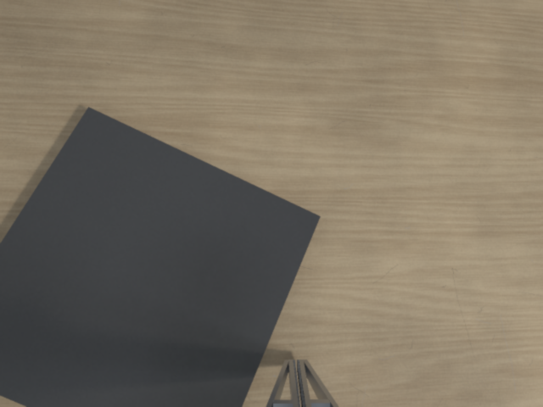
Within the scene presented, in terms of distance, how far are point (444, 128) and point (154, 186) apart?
0.447ft

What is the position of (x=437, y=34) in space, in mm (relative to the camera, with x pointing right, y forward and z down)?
(85, 188, -87)

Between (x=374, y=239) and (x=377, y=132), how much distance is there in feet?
0.164

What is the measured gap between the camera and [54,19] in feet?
0.518

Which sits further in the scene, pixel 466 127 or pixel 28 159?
pixel 466 127

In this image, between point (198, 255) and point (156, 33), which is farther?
point (156, 33)

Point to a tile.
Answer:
[142,276]

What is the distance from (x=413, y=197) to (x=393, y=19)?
0.092 m

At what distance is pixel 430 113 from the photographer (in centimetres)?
17.7

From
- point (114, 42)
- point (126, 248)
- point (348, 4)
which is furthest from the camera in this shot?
point (348, 4)

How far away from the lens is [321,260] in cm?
15.4

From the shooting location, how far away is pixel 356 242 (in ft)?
0.518

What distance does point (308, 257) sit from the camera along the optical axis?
15.3 cm

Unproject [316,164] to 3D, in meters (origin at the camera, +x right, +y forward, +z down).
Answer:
(0.020, 0.163, -0.017)

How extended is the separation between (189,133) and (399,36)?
0.380ft

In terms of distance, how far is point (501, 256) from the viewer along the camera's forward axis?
0.548ft

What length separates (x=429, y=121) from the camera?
176mm

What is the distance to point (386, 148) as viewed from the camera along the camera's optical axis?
169 mm
